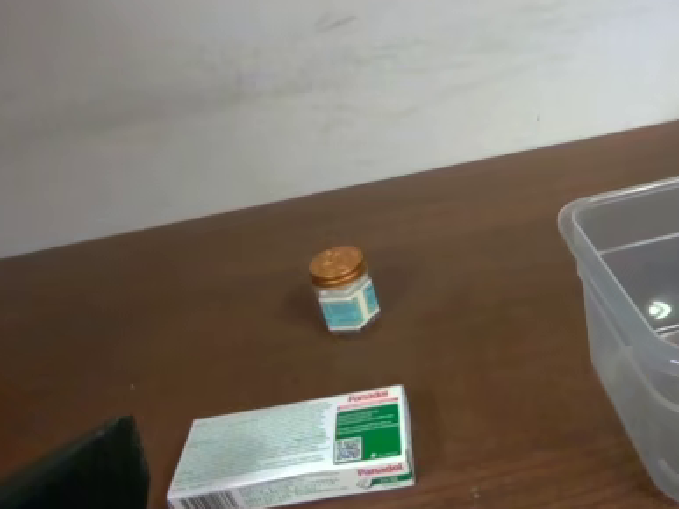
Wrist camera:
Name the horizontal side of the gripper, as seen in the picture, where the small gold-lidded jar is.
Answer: Left
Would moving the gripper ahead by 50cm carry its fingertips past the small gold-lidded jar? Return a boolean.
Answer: True
